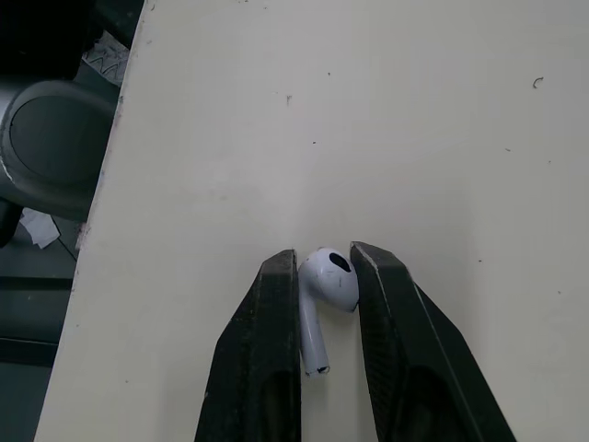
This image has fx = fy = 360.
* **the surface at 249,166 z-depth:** 11.3 centimetres
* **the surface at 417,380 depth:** 6.1 centimetres
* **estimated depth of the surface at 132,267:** 11.0 centimetres
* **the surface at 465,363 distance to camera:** 6.2 centimetres
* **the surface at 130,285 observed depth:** 10.9 centimetres
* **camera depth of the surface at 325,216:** 10.9 centimetres
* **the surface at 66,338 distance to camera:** 10.8 centimetres
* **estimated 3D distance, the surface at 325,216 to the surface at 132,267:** 6.1 centimetres
